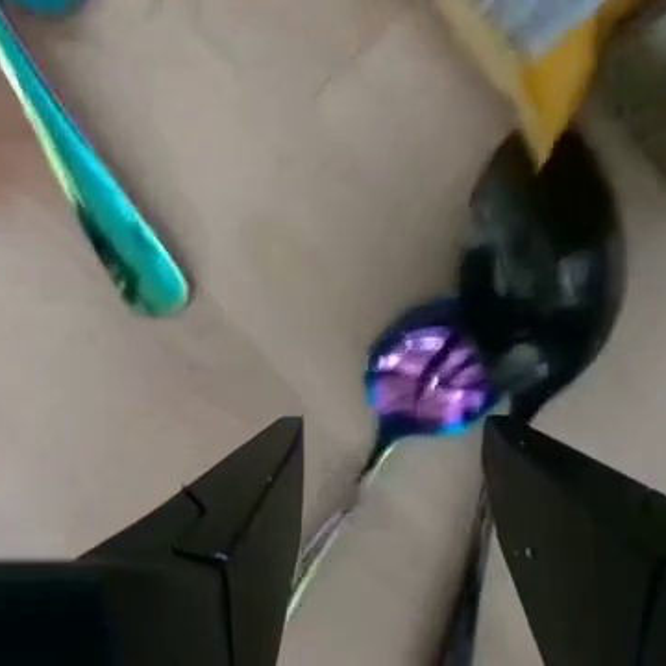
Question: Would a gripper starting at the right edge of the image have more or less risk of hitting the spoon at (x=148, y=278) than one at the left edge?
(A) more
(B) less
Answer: (B) less

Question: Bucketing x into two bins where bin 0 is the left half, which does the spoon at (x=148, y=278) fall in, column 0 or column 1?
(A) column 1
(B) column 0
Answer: (B) column 0

